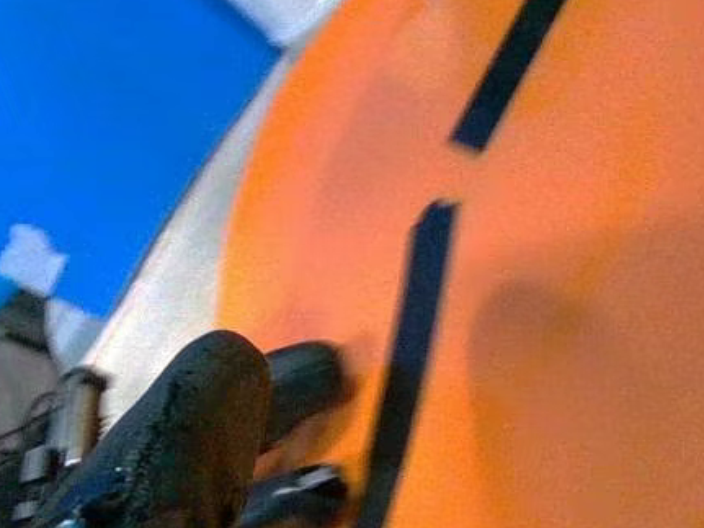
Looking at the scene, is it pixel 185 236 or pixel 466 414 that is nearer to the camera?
pixel 466 414

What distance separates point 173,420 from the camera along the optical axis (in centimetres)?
7.1

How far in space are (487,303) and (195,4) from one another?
32.4cm

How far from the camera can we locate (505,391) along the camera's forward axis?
0.324 ft

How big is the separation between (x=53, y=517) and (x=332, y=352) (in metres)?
0.102

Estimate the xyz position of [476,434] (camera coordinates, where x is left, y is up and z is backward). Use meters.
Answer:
(-0.020, -0.027, -0.102)

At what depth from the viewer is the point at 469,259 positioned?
128 mm

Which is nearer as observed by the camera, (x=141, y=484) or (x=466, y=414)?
(x=141, y=484)

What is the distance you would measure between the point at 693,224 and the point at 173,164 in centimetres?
36.3

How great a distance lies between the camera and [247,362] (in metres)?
0.093

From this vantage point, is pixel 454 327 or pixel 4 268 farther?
pixel 4 268

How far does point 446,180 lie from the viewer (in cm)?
14.8

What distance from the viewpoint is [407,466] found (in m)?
0.119

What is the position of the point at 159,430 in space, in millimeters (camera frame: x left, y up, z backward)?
(20, -17, -70)

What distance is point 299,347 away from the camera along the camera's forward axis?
0.539 ft

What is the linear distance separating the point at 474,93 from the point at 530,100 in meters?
0.022

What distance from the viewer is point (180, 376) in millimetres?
80

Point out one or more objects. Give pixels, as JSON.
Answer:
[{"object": "plate", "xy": [623, 244]}]
